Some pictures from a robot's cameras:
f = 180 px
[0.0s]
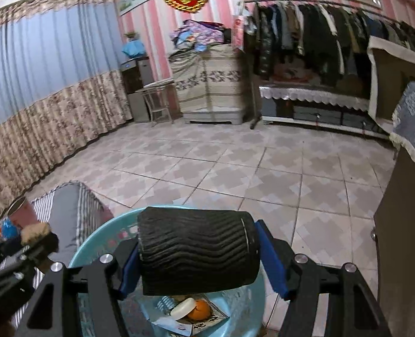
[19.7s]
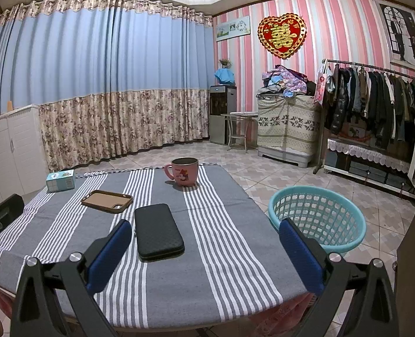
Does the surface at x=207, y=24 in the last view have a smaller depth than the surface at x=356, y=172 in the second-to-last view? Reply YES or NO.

NO.

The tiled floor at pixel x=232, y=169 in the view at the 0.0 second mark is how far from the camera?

Around 48.4 in.

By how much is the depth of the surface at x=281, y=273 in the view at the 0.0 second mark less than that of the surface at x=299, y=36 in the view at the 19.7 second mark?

69.2 in.

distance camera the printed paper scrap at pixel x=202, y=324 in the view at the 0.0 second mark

Around 10.3 in.

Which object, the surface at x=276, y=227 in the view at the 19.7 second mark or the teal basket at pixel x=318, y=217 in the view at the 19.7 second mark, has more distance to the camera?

The teal basket at pixel x=318, y=217 in the view at the 19.7 second mark.

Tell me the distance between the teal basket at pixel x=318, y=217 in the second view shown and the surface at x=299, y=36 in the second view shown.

Around 104.9 in.

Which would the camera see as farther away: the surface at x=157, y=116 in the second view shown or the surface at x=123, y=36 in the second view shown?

The surface at x=157, y=116 in the second view shown.

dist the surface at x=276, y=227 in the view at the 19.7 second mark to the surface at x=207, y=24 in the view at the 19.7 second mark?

Around 147.9 in.

